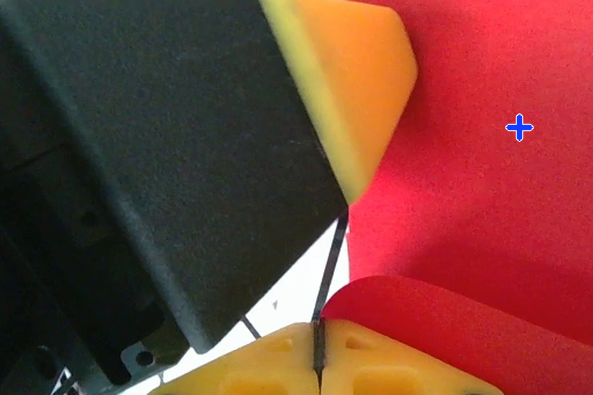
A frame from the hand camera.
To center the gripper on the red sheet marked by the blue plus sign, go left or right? right
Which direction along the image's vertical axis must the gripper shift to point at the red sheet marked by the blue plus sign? up
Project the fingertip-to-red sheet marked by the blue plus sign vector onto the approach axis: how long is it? about 0.010 metres
